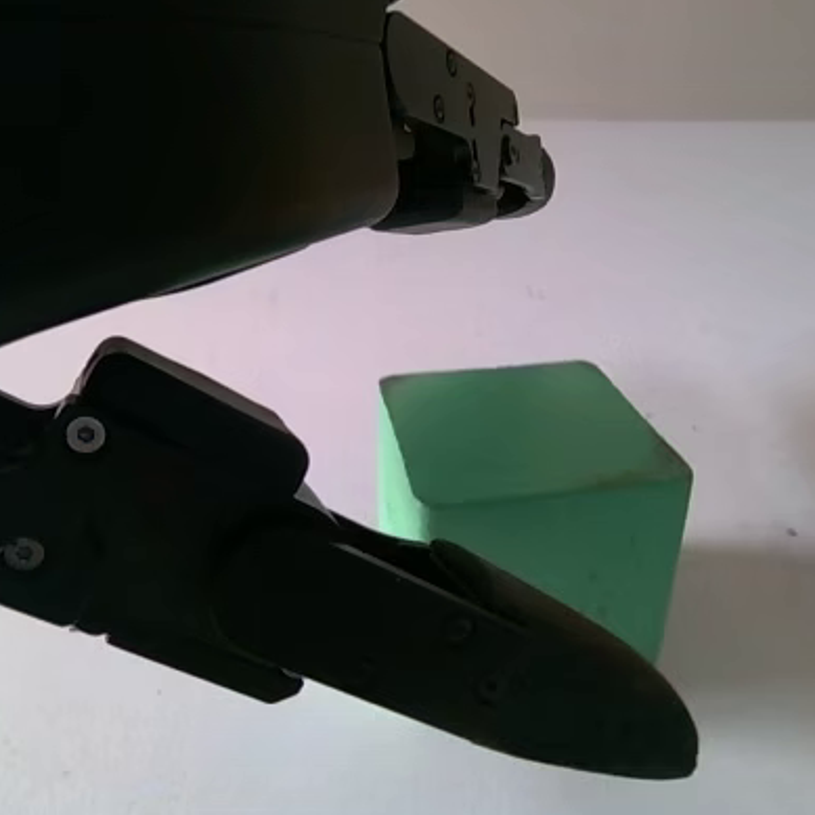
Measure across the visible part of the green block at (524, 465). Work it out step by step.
Physical size ≈ 6.0 cm
Edges: (379, 393), (679, 542)
Apparent size = √((679 - 379)² + (542 - 393)²) = 335 px
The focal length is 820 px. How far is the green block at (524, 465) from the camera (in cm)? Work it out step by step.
Depth = focal length · physical size / apparent size = 820 · 6.0 / 335 = 14.7 cm
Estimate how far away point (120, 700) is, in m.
0.163
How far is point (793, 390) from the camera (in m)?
0.243
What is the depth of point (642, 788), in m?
0.141
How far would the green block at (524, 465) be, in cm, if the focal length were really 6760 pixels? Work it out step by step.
Depth = focal length · physical size / apparent size = 6760 · 6.0 / 335 = 121.1 cm
